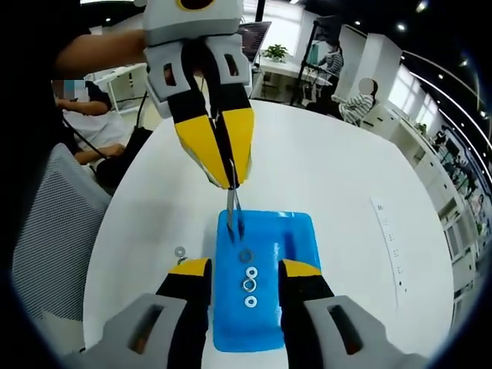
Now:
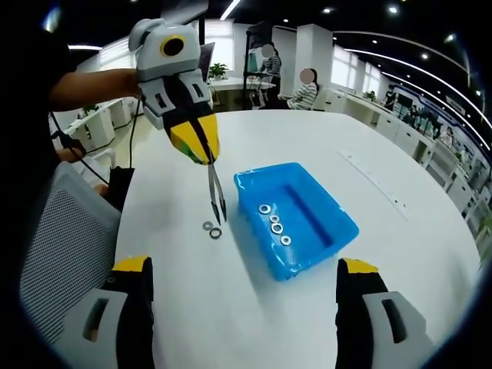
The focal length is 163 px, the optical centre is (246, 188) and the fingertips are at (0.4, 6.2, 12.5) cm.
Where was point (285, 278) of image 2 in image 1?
[223, 350]
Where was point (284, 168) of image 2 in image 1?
[289, 217]
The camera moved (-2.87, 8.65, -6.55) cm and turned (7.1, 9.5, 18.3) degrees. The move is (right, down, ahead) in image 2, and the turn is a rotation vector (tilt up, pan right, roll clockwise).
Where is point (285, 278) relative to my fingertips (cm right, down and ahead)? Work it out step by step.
Match in image 1: (223, 350)
Lens distortion: too large to triangulate
Depth ≈ 17.4 cm
Right of the camera ≈ 4.8 cm
Down from the camera ≈ 11.1 cm
Offset = (right, down, depth) − fingertips = (4.8, 11.1, 17.4) − (0.4, 6.2, 12.5) = (4.4, 4.9, 4.9) cm
Would closing now pinch that exact spot? no
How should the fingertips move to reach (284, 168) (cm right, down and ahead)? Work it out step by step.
Match in image 1: (289, 217)
Lens distortion: small
Without the rotation = (289, 217) rotated by (-7.1, -9.5, -18.3) degrees = (272, 226)
Shift in y = 226 − 168 = 58 px
Pixels from centre = 226 − 188 = 38 px
Depth = (focal length × move down − pixels from centre × move ahead) ÷ shift = (163 × 8.65 − 38 × (-6.55)) ÷ 58 = (1409.95 − (-248.9)) ÷ 58 = 1658.85 ÷ 58 = 28.6 cm
Right of the camera = (x − centre x) × depth ÷ focal length = (284 − 246) × 28.6 ÷ 163 = 6.7 cm
Down from the camera = (y − centre y) × depth ÷ focal length = (168 − 188) × 28.6 ÷ 163 = -3.5 cm
Offset = (right, down, depth) − fingertips = (6.7, -3.5, 28.6) − (0.4, 6.2, 12.5) = (6.3, -9.7, 16.1) cm
Would closing now pinch that exact spot? no
